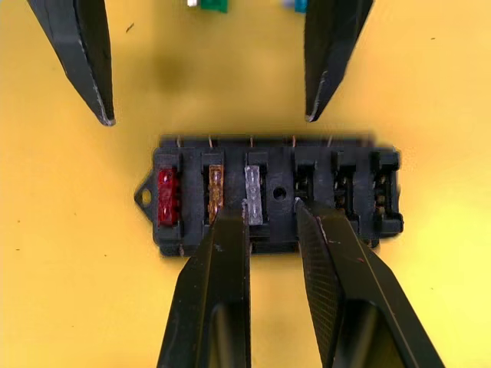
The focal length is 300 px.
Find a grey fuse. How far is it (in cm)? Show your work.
Position in the image: (254, 194)
Opposite edges: (252, 165), (255, 225)
Span in the image = sqrt((255 - 252)**2 + (225 - 165)**2) = 60 px
Actual span ~ 2.3 cm
Distance = focal length * actual span / span in the image = 300 * 2.3 / 60 = 11.5 cm
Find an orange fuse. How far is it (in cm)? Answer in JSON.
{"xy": [216, 192], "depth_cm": 11.2}
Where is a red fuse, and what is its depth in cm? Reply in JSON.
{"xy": [167, 195], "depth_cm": 10.9}
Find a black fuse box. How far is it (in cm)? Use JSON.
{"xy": [276, 230], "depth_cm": 11.5}
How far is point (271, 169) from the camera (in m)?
0.116
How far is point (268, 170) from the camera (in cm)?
11.6
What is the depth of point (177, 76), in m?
0.136
